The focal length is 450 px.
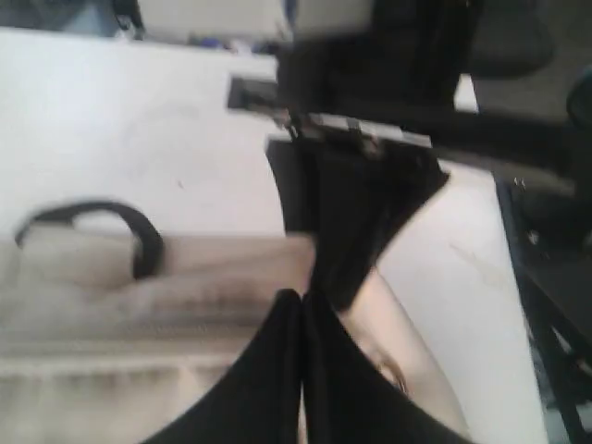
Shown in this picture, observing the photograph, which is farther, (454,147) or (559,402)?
(559,402)

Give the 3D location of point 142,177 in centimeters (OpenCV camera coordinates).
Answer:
(-15.4, -2.5, 46.2)

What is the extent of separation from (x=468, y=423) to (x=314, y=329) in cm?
27.6

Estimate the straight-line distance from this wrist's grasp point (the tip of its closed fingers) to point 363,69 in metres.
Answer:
0.084

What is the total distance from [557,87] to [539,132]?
1425 millimetres

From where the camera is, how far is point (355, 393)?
0.072m

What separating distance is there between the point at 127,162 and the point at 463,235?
0.342m

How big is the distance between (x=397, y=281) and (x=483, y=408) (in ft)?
0.358

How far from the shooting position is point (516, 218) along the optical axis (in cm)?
42.3

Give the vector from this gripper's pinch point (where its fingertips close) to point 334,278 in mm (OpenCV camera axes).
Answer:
(13, -3, 48)

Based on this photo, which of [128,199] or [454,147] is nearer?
[454,147]

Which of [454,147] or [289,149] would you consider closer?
[454,147]

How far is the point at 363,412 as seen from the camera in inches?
2.62

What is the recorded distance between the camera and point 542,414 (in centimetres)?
31.8

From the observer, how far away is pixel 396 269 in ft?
1.286

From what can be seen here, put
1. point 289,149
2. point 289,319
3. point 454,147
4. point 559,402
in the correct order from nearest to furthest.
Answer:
1. point 289,319
2. point 454,147
3. point 289,149
4. point 559,402

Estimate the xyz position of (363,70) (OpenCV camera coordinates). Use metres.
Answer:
(0.023, -0.043, 0.150)

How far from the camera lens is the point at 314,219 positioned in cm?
16.8

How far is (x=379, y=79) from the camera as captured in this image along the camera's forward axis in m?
0.149

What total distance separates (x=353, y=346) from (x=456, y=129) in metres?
0.073

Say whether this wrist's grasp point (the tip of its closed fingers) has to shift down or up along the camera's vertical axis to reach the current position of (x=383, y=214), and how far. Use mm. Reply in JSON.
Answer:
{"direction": "up", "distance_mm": 28}

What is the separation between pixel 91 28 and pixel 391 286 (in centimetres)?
205.9

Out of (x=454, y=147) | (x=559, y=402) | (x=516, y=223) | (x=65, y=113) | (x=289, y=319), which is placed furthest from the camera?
(x=65, y=113)

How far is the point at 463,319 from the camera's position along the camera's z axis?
0.363 metres

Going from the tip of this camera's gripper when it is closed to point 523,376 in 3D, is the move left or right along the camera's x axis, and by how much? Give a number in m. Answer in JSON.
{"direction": "right", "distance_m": 0.164}

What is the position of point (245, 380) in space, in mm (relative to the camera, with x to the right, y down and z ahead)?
(-8, 30, 76)

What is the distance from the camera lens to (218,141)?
19.84 inches
